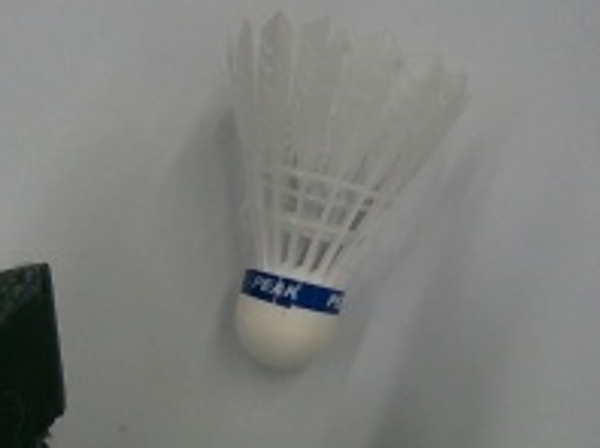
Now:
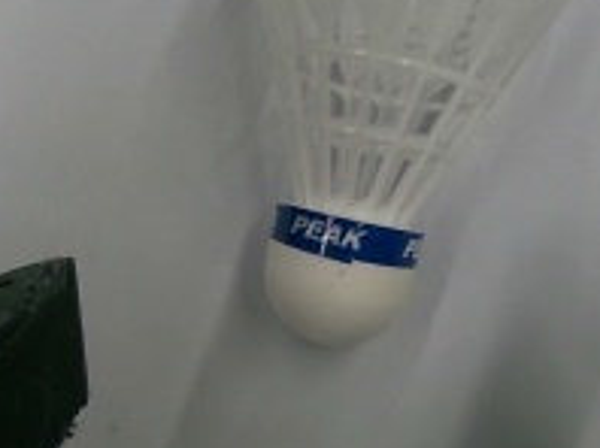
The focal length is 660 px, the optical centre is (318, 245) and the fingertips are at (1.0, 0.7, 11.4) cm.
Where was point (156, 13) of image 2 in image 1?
[168, 137]
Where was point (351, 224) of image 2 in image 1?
[292, 282]
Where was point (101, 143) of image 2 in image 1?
[121, 223]
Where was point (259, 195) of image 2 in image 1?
[235, 266]
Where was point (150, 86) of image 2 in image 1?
[161, 186]
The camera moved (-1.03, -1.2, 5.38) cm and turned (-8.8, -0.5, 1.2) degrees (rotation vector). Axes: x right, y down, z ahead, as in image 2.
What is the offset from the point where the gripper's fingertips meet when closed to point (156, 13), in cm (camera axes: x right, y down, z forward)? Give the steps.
Match in image 1: (168, 137)
Lens distortion: small, but the shift is too small to rely on once the turn is undone
Estimated depth ≈ 14.8 cm
Right of the camera = (x − centre x) × depth / focal length = (156 − 318) × 14.8 / 660 = -3.6 cm
Down from the camera = (y − centre y) × depth / focal length = (13 − 245) × 14.8 / 660 = -5.2 cm
Offset = (right, down, depth) − fingertips = (-3.6, -5.2, 14.8) − (1.0, 0.7, 11.4) = (-4.6, -5.9, 3.4) cm
If I closed now, would that point be between the fingertips? no
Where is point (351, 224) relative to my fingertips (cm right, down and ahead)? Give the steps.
Match in image 1: (292, 282)
Lens distortion: small
With the camera's turn undone = (292, 282) rotated by (8.8, 0.5, -1.2) degrees = (297, 181)
Disparity in x = 297 − 351 = -54 px
Pixels from centre = 297 − 318 = -21 px
Depth = (focal length × move right − pixels from centre × move ahead) / disparity = (660 × (-1.03) − (-21) × 5.38) / (-54) = (-679.8 − (-112.98)) / (-54) = -566.82 / (-54) = 10.5 cm
Right of the camera = (x − centre x) × depth / focal length = (351 − 318) × 10.5 / 660 = 0.5 cm
Down from the camera = (y − centre y) × depth / focal length = (224 − 245) × 10.5 / 660 = -0.3 cm
Offset = (right, down, depth) − fingertips = (0.5, -0.3, 10.5) − (1.0, 0.7, 11.4) = (-0.5, -1.0, -0.9) cm
If I closed now, would that point be between the fingertips? maybe
